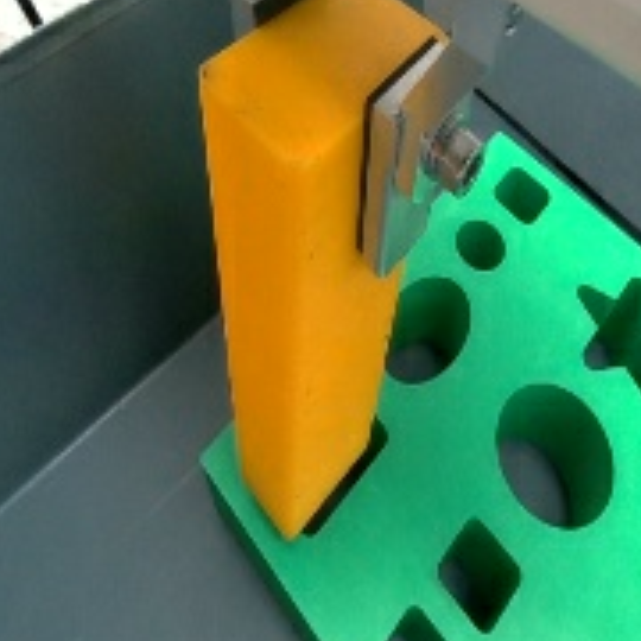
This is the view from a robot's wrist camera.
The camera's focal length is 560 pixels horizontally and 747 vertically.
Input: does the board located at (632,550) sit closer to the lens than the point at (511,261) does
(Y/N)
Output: Y.
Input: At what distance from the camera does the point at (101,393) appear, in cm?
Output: Somewhere near 30.4 centimeters.
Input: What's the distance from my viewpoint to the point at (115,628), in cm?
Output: Estimated at 26.7 centimeters.
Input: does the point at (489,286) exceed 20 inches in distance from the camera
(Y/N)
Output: N.
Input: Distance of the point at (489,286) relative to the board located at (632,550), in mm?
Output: I get 110 millimeters.
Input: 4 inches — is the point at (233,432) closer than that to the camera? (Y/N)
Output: N.
